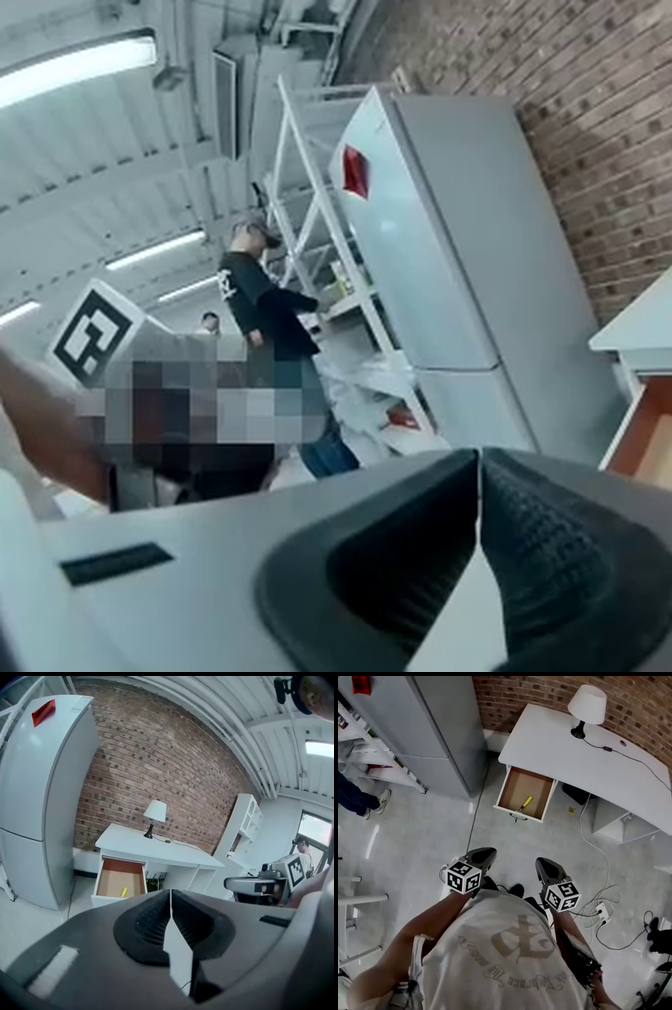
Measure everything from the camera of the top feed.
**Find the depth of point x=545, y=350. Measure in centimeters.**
94.0 centimeters

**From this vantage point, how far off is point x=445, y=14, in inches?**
44.2 inches

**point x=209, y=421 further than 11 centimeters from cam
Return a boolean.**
true

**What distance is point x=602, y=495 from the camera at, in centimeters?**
6.2 centimeters

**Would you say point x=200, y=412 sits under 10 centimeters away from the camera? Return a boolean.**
false

